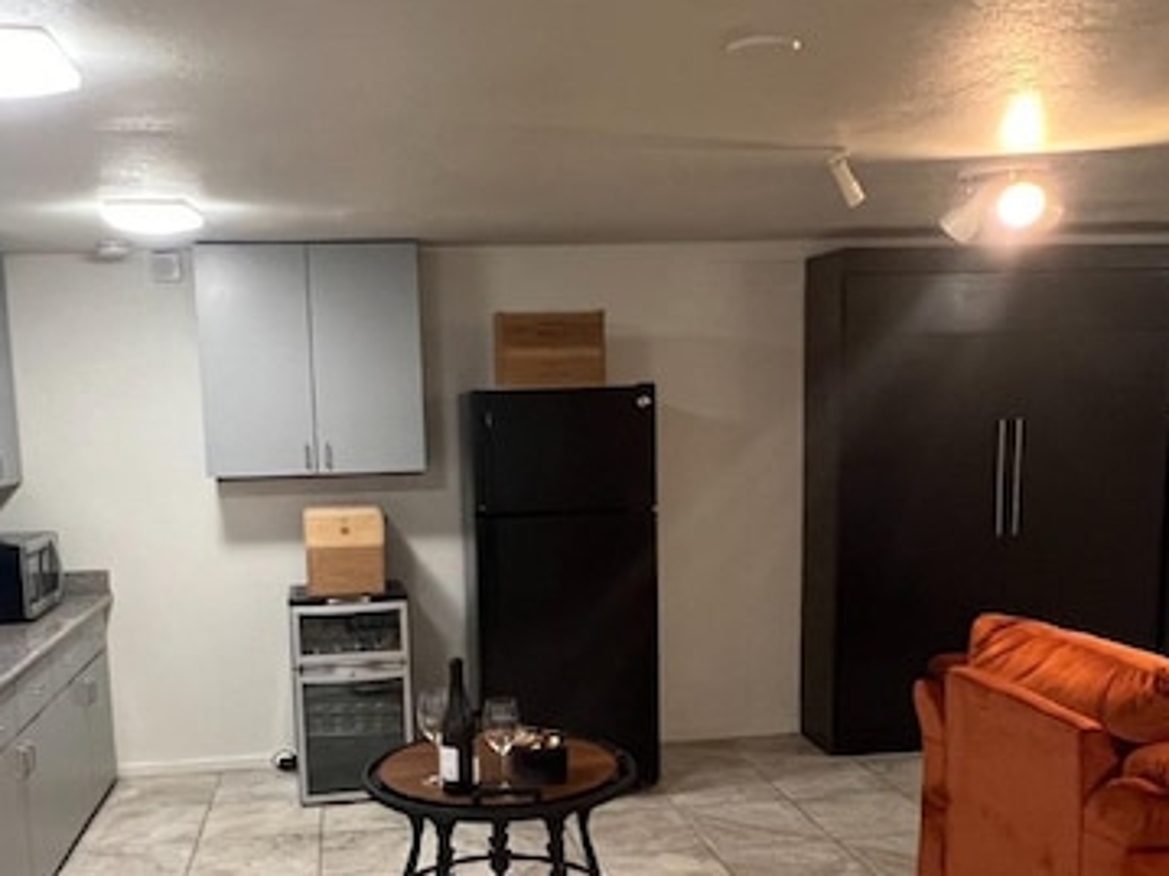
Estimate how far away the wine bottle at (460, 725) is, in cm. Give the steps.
Edge pixels: (462, 658), (455, 794)
True size ≈ 32.3 cm
Size in the image = √((462 − 455)² + (794 − 658)²) = 136 px
Focal length ≈ 1200 px
Distance = focal length × true size ÷ size in the image = 1200 × 32.3 ÷ 136 = 285.0 cm
